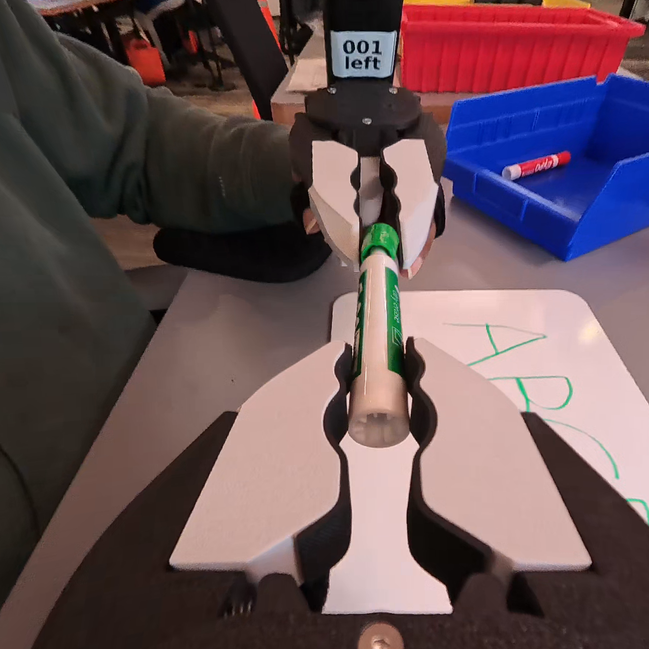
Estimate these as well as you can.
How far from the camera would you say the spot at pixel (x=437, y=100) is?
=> The depth at the spot at pixel (x=437, y=100) is 74.4cm.
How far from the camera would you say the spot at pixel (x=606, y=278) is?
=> The depth at the spot at pixel (x=606, y=278) is 36.4cm.
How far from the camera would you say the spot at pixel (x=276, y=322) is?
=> The depth at the spot at pixel (x=276, y=322) is 35.4cm.
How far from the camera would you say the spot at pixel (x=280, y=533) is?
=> The depth at the spot at pixel (x=280, y=533) is 6.5cm.
